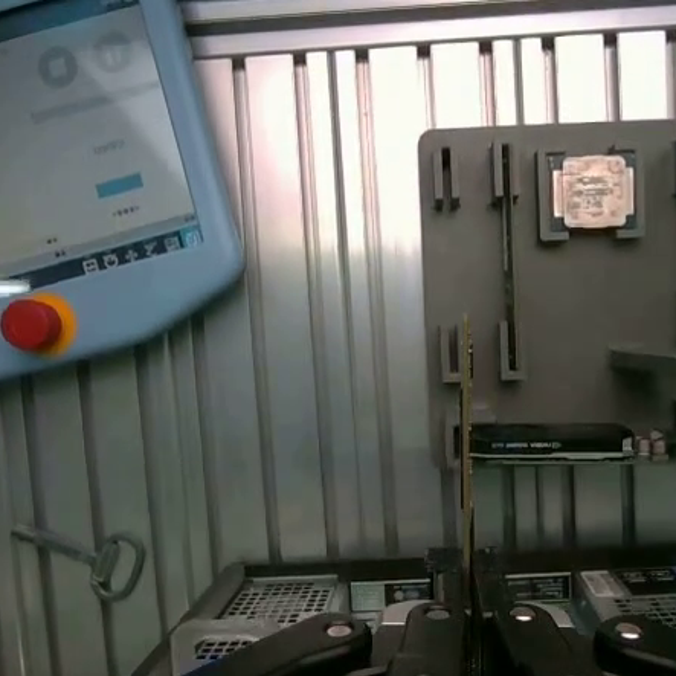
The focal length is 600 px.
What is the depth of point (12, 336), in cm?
33.5
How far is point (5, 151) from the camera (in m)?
0.359
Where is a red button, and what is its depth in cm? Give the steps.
Location: (29, 321)
Endpoints: (31, 299), (31, 350)
Size in the image = 350 − 299 = 51 px
True size ≈ 2.9 cm
Depth = focal length × true size / size in the image = 600 × 2.9 / 51 = 34.1 cm
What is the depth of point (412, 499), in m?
0.396
